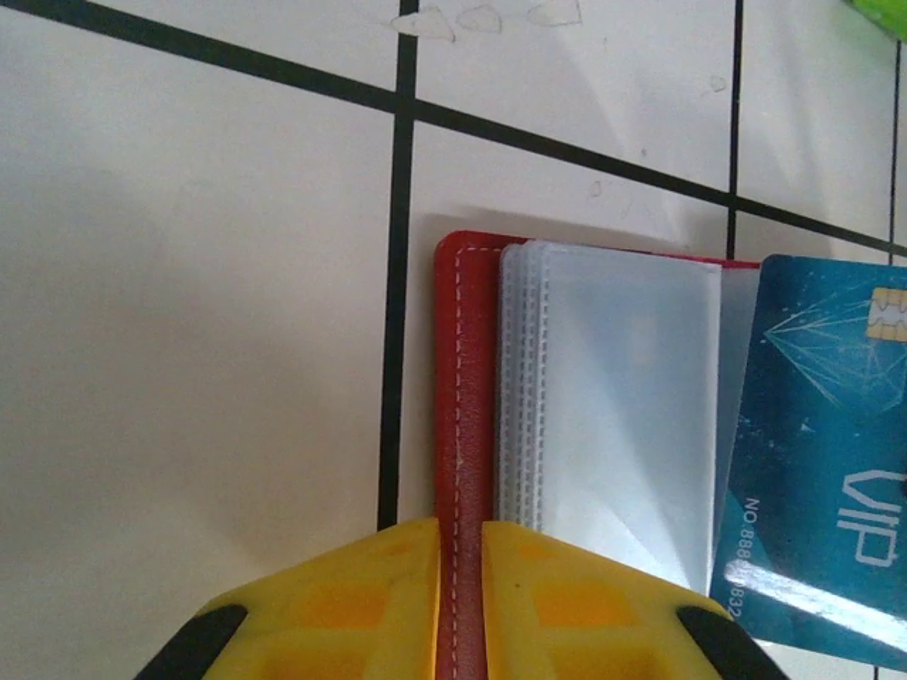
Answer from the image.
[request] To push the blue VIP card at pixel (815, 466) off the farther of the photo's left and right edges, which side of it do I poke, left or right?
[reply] right
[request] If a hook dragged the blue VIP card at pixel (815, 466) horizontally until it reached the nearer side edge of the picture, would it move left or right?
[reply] right
